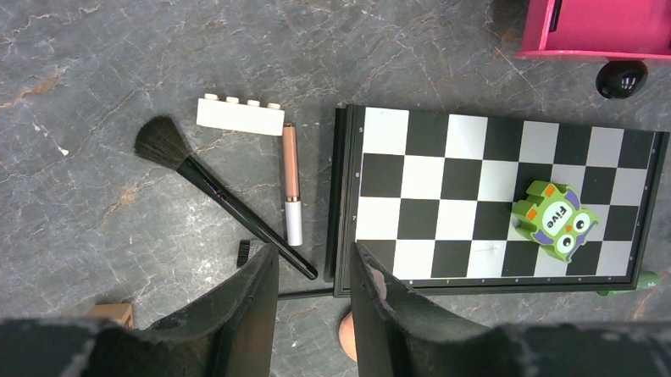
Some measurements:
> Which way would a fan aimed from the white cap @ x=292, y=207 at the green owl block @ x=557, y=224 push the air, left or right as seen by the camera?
right
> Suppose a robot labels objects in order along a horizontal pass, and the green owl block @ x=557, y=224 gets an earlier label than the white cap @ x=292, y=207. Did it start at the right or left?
right
